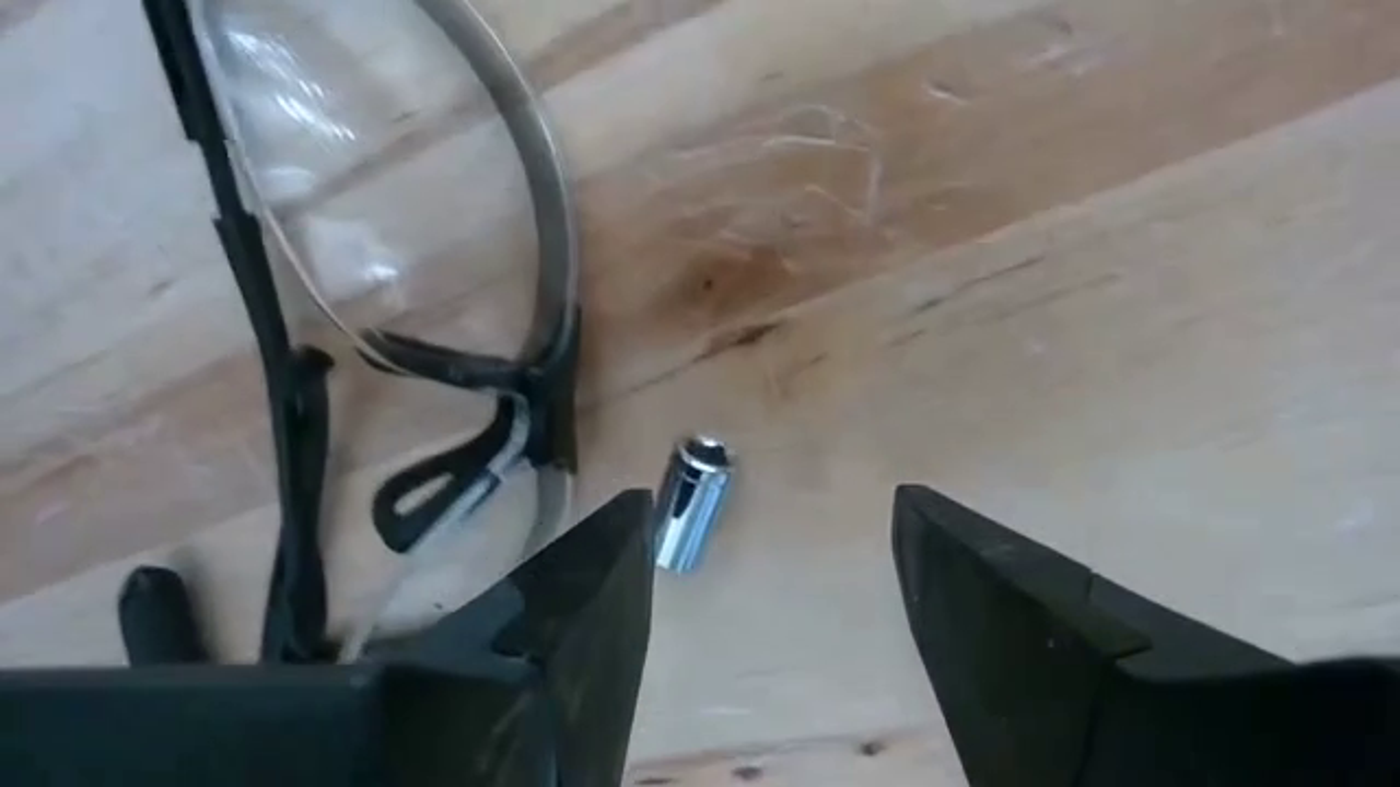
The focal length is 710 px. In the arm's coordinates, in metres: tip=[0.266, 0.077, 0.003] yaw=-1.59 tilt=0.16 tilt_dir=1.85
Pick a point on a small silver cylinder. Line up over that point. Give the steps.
Small silver cylinder: at (690, 503)
Spot straight below the gripper: (786, 464)
Gap right in the picture ≈ -0.017 m
Gap up in the picture ≈ -0.007 m
Picture right, in the arm's axes = (cos(yaw), sin(yaw)) = (cos(-1.59), sin(-1.59)) = (-0.019, -1.000)
Picture up, in the arm's axes = (-sin(yaw), cos(yaw)) = (1.000, -0.019)
Move = gap right * picture right + gap up * picture up = -0.017 * (-0.019, -1.000) + (-0.007) * (1.000, -0.019) = (-0.007, 0.017) m
New position = tip + move = (0.266, 0.077) + (-0.007, 0.017) = (0.259, 0.094) m
Distance to move = sqrt((-0.007)^2 + 0.017^2) = 0.018 m
Lined up to begin with (within 0.02 m)? 0.018 < 0.02, so yes
